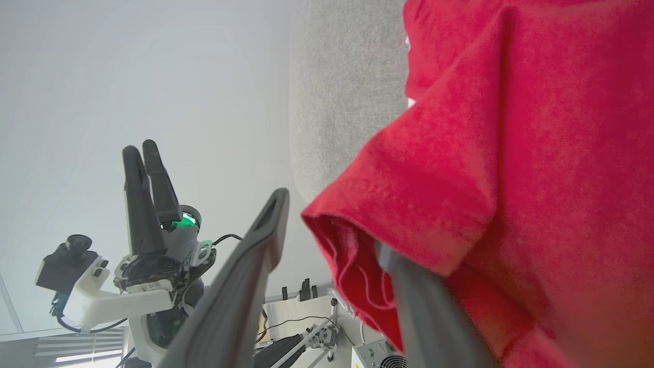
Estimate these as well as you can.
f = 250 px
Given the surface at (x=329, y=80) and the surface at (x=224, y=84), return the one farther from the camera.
the surface at (x=224, y=84)
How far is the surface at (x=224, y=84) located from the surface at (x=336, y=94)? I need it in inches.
17.3 in
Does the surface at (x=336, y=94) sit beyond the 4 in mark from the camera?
yes
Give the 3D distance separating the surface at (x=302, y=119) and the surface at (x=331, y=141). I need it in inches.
5.0 in
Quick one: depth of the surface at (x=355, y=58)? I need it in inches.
8.9 in
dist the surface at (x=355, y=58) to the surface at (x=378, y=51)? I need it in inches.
1.6 in
